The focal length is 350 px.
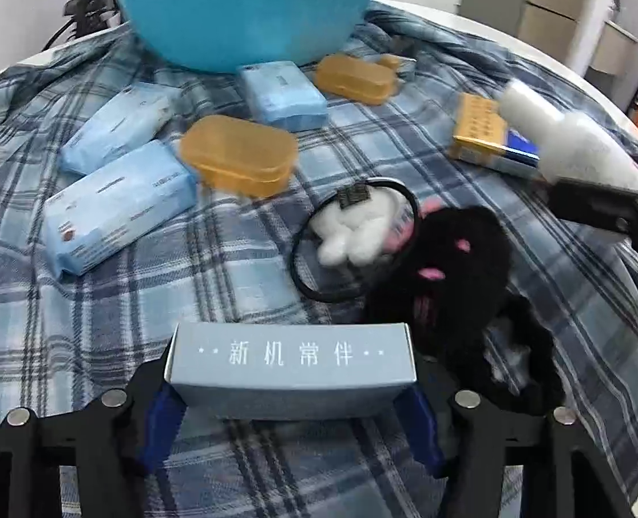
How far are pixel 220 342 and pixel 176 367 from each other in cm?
1.3

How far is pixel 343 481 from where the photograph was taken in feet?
0.353

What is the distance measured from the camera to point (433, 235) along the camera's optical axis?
0.415 ft

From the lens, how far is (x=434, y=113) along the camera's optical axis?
0.240m

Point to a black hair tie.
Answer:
[348,247]

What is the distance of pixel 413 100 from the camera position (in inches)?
9.92

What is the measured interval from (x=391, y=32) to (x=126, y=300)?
0.362 meters

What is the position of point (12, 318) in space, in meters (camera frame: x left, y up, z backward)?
(0.148, -0.033, -0.121)

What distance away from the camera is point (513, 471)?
10.8 cm

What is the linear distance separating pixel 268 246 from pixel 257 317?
0.037 meters

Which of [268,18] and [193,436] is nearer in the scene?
[193,436]

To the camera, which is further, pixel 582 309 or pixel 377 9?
pixel 377 9

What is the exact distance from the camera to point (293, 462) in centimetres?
11.0

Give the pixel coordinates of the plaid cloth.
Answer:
(5, 310)

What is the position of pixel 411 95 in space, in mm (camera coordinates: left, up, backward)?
(-77, 130, -255)

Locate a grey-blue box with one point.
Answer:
(291,367)

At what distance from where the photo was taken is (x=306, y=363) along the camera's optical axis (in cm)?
8.6

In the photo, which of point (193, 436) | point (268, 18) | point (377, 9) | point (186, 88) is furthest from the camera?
point (377, 9)

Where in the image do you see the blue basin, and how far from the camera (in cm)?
(234,18), 19.0 cm

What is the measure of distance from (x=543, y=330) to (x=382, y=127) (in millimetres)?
166

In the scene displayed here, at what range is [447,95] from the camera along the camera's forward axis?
25.5 centimetres
